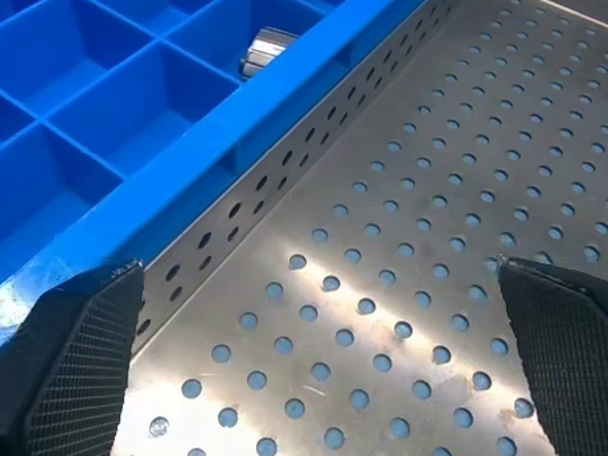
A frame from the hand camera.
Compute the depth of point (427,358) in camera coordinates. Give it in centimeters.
20.5
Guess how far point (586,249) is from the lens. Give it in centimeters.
24.8
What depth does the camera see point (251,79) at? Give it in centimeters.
18.5
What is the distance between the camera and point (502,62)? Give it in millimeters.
315
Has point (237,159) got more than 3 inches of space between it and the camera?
yes
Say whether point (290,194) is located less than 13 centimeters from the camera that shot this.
no
